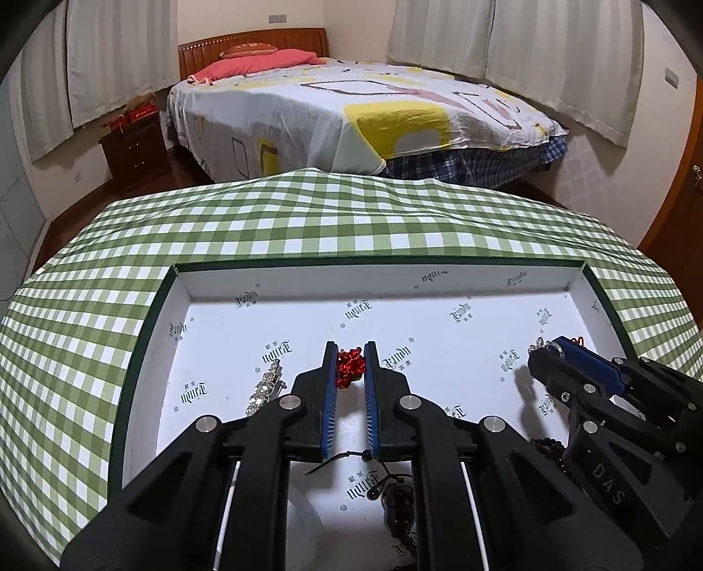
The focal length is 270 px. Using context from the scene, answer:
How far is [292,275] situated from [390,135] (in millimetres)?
291

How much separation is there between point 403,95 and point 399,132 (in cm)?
15.0

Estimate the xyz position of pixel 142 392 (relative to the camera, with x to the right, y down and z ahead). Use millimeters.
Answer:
(-116, 61, 108)

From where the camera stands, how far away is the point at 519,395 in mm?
135

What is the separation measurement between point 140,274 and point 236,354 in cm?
13.9

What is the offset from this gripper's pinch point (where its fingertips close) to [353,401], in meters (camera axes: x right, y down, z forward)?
(0.001, 0.029, 0.006)

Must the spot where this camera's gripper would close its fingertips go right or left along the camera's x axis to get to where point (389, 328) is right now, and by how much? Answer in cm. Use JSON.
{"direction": "right", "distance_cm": 2.4}

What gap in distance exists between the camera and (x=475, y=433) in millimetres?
63

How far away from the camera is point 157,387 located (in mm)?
122

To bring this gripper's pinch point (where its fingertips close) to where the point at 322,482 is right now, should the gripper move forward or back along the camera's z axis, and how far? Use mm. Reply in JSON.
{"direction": "back", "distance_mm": 24}

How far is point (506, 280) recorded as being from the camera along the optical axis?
0.591 feet

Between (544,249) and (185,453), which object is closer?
(185,453)

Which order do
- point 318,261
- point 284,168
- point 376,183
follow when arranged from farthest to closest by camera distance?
point 284,168 → point 376,183 → point 318,261

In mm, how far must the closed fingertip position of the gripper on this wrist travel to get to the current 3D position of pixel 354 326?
38

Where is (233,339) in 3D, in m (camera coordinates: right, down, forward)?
(-0.074, 0.035, 0.158)

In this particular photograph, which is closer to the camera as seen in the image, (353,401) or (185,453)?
(185,453)

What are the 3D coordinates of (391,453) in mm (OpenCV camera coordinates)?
(10, 45, 61)

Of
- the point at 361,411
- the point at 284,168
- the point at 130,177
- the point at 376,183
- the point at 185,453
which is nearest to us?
the point at 185,453

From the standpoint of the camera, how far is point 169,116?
4.591 feet

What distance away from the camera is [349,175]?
0.34 m

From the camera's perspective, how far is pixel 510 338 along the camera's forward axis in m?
0.16

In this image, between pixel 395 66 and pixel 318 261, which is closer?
pixel 318 261

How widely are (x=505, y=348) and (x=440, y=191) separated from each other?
240 mm

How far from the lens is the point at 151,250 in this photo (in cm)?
20.9

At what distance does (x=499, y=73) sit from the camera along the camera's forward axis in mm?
1002

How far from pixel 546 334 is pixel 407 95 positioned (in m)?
0.50

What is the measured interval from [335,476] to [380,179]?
332 mm
